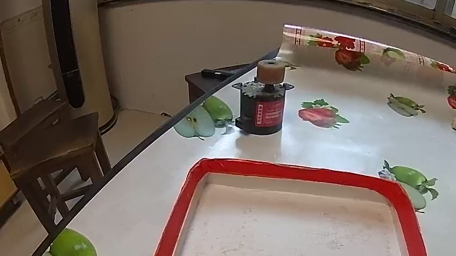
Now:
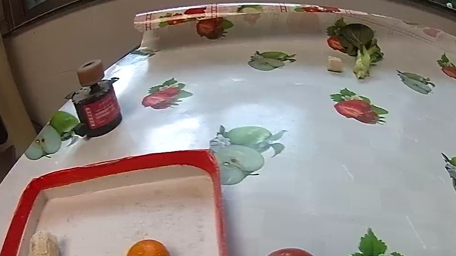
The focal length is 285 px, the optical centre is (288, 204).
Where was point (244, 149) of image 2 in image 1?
[408, 187]
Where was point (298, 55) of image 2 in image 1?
[426, 107]
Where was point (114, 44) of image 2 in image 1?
[218, 43]
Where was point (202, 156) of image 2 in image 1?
[394, 188]
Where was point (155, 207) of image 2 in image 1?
[345, 221]
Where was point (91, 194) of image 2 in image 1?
[270, 193]
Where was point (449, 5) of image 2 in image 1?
out of view
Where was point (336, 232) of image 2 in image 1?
out of view
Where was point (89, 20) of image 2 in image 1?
[193, 12]
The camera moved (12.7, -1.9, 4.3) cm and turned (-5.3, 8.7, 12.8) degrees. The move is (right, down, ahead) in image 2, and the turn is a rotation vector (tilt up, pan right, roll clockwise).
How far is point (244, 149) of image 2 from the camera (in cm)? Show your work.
In image 1: (408, 187)
Lens distortion: too large to triangulate
Depth by eye ≈ 28.6 cm
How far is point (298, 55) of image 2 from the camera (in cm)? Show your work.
In image 1: (426, 107)
Lens distortion: too large to triangulate
Depth by eye ≈ 47.2 cm
